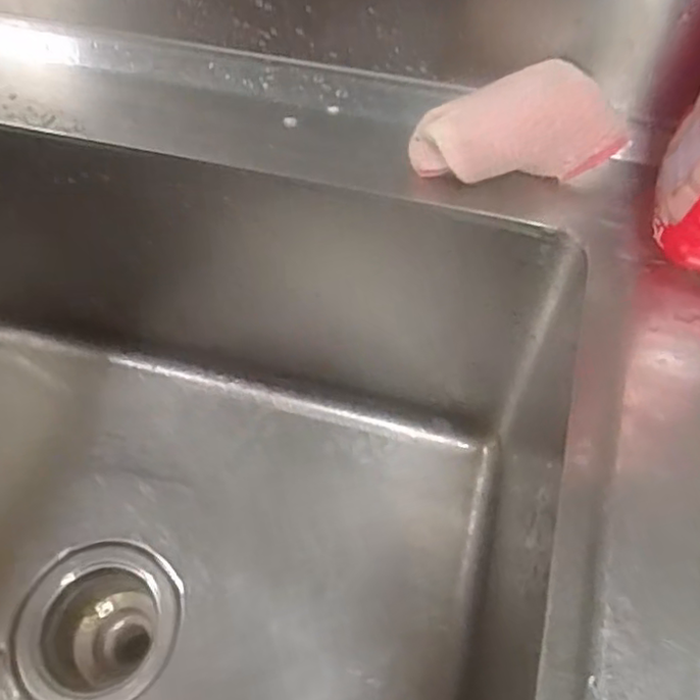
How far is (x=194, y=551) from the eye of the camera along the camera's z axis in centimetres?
49.4

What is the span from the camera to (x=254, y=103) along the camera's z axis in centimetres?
36.8

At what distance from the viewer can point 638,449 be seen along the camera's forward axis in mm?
260

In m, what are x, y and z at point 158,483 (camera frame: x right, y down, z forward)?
(-0.148, 0.103, 0.518)

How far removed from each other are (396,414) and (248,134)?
0.254 meters

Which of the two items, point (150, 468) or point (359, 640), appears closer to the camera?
point (359, 640)

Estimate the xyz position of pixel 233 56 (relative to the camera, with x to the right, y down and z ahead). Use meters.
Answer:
(-0.066, -0.166, 0.379)

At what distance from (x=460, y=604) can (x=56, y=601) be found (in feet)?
0.958

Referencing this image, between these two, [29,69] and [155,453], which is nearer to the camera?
[29,69]

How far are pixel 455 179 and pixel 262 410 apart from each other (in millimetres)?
278

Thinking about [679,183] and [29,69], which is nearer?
[679,183]

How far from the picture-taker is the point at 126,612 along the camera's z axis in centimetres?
54.0

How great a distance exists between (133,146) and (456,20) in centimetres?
17.7

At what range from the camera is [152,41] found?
38.4 centimetres

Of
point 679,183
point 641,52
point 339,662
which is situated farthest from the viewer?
point 339,662

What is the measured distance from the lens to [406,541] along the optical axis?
48.8 centimetres

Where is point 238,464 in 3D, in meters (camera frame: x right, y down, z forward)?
(-0.087, 0.090, 0.524)

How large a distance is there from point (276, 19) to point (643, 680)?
342 millimetres

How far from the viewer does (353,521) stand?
0.501 m

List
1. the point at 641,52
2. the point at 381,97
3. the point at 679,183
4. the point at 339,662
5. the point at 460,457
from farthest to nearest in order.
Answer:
the point at 460,457
the point at 339,662
the point at 381,97
the point at 641,52
the point at 679,183

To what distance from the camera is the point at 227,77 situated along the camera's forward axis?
375 millimetres

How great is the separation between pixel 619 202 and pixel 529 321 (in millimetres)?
79

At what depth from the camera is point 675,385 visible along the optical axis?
27.4 cm
